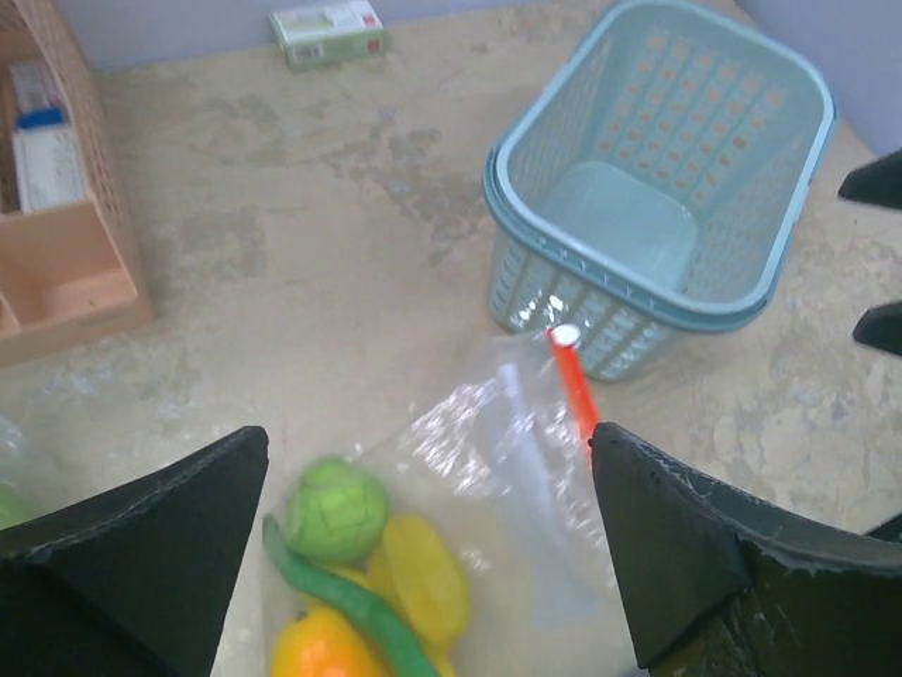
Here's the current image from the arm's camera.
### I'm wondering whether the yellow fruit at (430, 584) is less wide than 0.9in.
No.

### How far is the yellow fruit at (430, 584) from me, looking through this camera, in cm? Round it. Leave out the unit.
34

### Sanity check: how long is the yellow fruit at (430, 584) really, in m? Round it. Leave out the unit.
0.08

